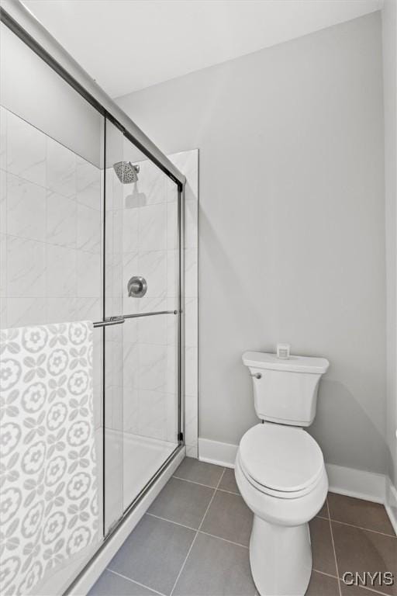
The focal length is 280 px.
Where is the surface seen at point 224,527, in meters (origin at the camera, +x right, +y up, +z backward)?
(0.12, -1.04, -1.27)

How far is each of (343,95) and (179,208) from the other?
1.08 metres

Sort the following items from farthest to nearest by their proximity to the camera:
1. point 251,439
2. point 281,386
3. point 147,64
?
point 147,64
point 281,386
point 251,439

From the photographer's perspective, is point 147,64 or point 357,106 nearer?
point 357,106

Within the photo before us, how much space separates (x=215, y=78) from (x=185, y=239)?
40.6 inches

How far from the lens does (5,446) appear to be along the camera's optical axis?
2.24 feet

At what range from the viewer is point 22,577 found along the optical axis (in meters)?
0.72

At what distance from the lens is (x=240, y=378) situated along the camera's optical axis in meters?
1.71

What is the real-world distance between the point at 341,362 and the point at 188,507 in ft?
3.55

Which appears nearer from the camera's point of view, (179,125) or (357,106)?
(357,106)

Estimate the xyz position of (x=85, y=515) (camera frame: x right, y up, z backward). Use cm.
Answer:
(-36, -68, -88)

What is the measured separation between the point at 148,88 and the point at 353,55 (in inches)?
50.5

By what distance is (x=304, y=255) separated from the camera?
5.15ft

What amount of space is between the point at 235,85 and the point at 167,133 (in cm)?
51

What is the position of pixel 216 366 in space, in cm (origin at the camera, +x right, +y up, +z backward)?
(12, -43, -177)

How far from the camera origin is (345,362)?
59.0 inches

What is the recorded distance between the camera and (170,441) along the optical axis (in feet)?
5.64

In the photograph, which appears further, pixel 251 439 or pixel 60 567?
pixel 251 439

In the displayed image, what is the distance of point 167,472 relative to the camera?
1573mm

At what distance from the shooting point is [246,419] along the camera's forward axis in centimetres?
170

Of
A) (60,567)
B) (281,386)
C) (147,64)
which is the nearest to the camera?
(60,567)

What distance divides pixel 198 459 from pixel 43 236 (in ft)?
5.45

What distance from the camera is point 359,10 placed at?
1439 millimetres
